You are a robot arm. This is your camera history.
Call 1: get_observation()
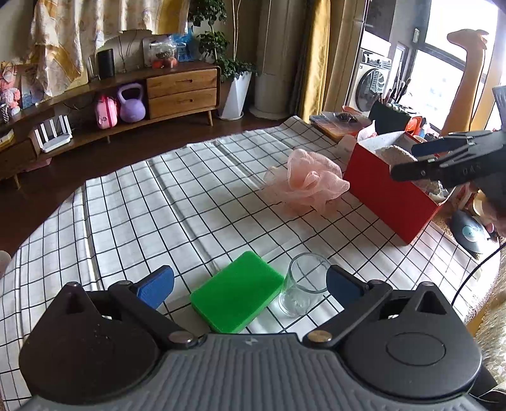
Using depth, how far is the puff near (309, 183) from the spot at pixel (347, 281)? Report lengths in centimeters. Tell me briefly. Roughly 27.7 cm in a straight line.
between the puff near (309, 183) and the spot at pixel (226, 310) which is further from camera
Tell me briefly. That would be the puff near (309, 183).
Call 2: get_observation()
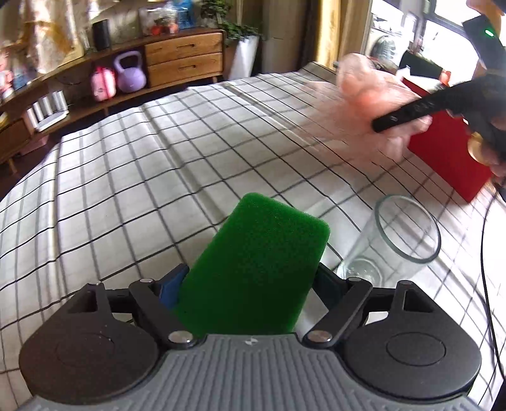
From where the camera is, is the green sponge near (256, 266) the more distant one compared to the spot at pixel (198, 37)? No
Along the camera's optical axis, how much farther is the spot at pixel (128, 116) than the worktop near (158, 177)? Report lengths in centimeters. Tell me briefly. Depth difference is 9.2 cm.
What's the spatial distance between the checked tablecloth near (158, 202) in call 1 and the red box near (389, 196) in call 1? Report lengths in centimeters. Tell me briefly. 42.3 cm
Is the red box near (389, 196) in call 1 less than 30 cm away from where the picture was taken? No
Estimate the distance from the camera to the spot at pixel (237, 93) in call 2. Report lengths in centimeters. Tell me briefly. I'd estimate 39.1 cm.
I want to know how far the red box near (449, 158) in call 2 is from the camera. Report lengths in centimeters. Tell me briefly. Somewhere near 25.5 cm.
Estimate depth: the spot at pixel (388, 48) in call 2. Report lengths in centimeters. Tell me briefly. Maybe 146.7 cm.
